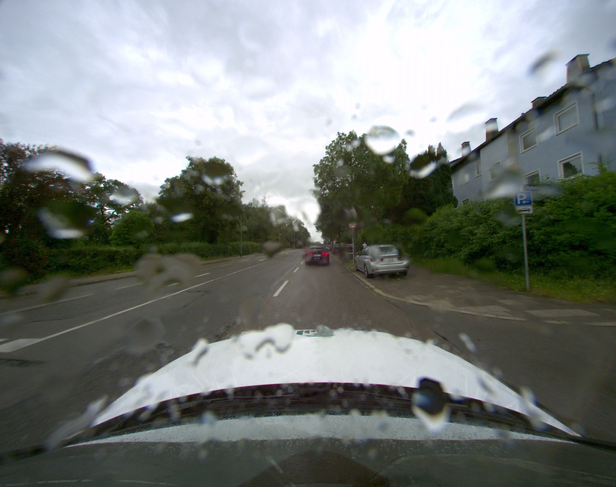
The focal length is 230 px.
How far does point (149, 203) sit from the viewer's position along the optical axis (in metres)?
48.3

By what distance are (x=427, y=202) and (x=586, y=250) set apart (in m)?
12.2

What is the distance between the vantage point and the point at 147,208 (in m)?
47.2

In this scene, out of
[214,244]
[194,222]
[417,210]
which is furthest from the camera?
[214,244]

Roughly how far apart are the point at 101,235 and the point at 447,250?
57.1 metres

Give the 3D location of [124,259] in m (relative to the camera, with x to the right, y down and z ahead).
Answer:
(-13.62, 1.25, 16.75)

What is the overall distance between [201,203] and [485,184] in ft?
92.6

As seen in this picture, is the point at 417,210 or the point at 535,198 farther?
the point at 417,210

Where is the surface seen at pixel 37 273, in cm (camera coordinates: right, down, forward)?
(-1307, 147, 1097)

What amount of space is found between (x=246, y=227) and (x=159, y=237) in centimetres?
1941

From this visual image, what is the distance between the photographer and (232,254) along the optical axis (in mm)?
36058

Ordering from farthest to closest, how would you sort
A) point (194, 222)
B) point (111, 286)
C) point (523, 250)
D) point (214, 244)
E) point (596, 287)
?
point (214, 244), point (194, 222), point (111, 286), point (523, 250), point (596, 287)

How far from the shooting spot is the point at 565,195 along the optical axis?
6.56 meters

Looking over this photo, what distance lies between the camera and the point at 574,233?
6.06 meters

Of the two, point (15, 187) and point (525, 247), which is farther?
point (15, 187)

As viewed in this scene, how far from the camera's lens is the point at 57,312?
5.51 m

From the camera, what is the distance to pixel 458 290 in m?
6.96

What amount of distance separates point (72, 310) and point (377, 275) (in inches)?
387

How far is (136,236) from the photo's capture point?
18372 mm

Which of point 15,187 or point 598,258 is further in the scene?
point 15,187

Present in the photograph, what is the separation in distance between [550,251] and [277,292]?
329 inches

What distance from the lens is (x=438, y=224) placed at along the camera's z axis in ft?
39.8

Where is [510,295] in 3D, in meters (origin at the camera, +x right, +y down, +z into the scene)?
(5.25, 1.40, 6.11)
